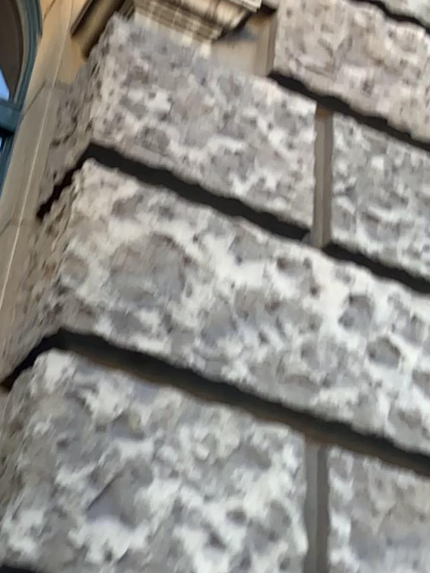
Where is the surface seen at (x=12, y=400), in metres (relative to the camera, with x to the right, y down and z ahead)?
(-0.42, 0.24, 2.12)

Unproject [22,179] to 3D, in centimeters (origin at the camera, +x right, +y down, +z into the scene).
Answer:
(-53, -29, 277)

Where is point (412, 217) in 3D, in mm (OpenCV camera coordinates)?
(538, -191, 2862)

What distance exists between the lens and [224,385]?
7.50 ft

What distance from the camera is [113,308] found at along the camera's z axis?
7.32 ft

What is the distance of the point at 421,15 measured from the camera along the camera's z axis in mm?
3336

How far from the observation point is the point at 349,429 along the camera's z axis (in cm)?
242

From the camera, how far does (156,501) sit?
2063 millimetres

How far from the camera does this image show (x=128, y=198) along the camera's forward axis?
93.8 inches

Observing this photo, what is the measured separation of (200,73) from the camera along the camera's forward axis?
270 cm

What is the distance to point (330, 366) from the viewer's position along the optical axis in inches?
97.0

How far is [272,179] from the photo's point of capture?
2.65m
